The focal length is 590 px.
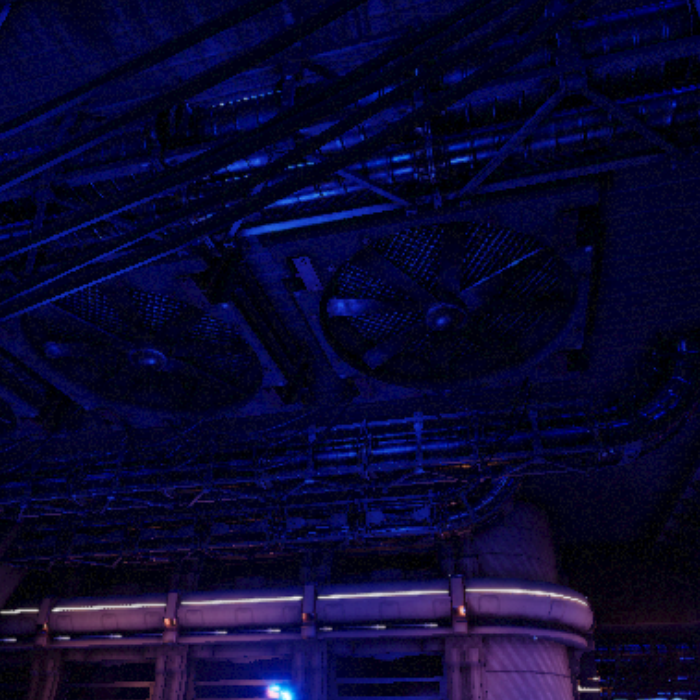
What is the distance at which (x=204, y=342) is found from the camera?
12.3m

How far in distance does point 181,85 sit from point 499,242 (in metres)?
8.94

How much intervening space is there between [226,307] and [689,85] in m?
7.62

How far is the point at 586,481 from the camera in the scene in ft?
62.9

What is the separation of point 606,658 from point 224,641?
1821 centimetres

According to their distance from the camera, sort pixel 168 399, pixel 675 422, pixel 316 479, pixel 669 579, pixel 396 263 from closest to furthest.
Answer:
pixel 396 263
pixel 675 422
pixel 316 479
pixel 168 399
pixel 669 579

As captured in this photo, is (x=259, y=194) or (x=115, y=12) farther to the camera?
(x=115, y=12)

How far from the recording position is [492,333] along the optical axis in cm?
1143

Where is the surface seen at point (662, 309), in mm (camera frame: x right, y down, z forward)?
(6480, -779, 12087)

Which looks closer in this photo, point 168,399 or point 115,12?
point 115,12

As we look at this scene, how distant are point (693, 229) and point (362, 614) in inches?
548

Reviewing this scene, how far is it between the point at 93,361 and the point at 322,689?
12110mm

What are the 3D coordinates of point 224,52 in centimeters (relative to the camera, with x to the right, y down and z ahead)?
(-160, -379, 854)

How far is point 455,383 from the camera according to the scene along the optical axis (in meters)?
12.7

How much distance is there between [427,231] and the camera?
9.95 metres

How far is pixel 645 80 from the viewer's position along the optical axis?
18.3 ft

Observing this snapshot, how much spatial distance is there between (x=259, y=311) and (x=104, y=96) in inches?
157

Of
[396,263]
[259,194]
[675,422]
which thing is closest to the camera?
[259,194]

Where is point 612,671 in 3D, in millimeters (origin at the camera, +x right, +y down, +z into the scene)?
(12653, 15460, 25718)

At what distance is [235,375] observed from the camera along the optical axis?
1370 cm

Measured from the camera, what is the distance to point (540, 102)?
5.80 metres

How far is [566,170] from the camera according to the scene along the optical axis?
5.83 m

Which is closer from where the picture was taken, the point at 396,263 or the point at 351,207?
the point at 351,207
